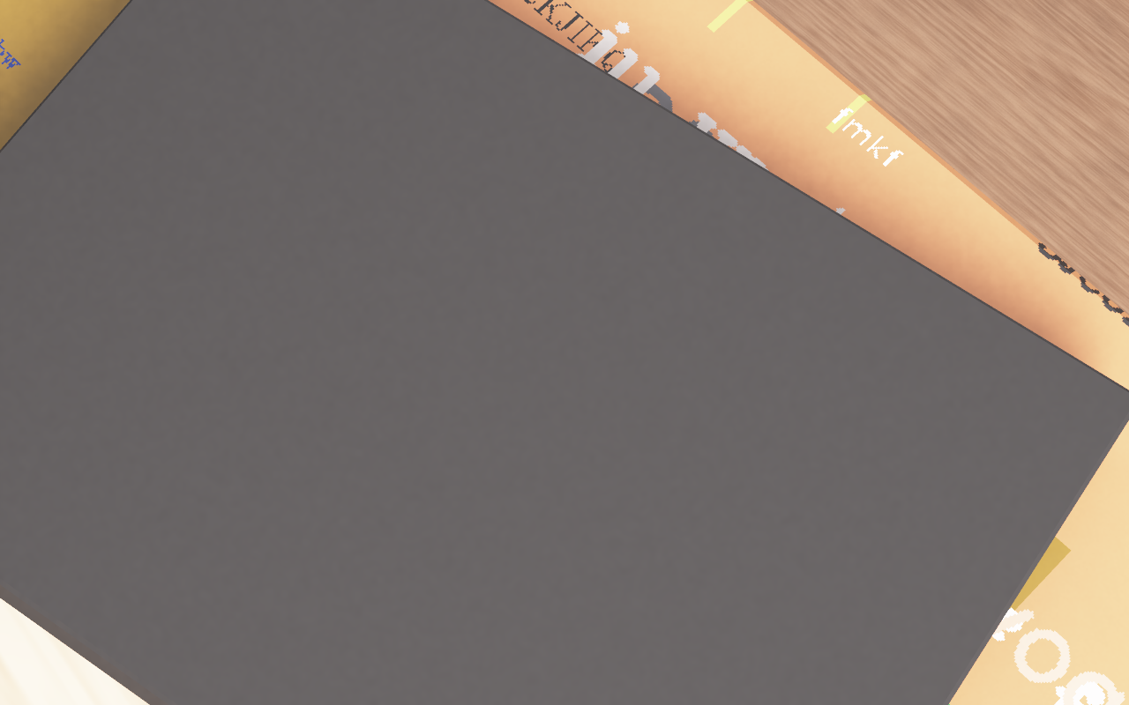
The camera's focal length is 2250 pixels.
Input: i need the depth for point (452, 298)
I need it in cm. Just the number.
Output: 40.3
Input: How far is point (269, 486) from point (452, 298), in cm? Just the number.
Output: 4.7
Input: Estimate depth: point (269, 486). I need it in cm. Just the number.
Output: 39.0
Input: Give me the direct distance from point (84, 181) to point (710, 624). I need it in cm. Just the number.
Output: 14.0
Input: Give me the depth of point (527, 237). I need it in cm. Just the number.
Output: 40.7
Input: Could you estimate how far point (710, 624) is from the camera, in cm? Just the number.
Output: 38.1
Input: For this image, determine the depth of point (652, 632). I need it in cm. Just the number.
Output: 38.0
